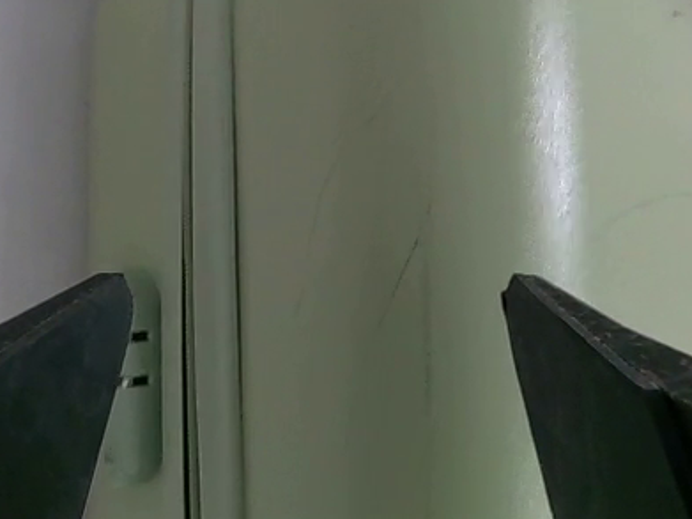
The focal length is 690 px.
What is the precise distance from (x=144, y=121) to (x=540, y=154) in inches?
5.87

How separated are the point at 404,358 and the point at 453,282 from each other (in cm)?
2.6

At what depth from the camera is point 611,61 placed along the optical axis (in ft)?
0.798

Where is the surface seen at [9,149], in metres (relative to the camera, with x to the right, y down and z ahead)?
(-0.148, -0.048, 0.300)

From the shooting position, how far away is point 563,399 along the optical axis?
11.5cm

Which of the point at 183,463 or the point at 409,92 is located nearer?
the point at 409,92

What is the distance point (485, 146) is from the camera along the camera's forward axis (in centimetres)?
19.8

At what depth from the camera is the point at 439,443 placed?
0.194m

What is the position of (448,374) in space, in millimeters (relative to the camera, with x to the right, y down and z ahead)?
(29, 32, 196)

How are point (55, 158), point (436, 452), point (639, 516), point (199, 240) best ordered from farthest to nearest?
point (55, 158) → point (199, 240) → point (436, 452) → point (639, 516)

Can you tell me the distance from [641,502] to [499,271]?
0.390 feet

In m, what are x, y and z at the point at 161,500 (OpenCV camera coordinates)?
(-0.066, 0.085, 0.252)

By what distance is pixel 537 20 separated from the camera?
204mm

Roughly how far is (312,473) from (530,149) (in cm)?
11.7

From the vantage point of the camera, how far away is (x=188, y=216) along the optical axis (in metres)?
0.241

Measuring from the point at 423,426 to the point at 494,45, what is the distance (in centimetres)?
11.0

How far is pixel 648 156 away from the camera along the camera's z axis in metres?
0.275

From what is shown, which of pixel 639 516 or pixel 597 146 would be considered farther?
pixel 597 146

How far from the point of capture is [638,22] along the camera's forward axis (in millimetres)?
269

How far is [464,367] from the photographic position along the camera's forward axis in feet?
0.645

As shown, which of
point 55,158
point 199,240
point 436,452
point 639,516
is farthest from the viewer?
point 55,158

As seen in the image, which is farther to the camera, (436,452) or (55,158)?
(55,158)

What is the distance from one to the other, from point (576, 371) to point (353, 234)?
0.105 metres
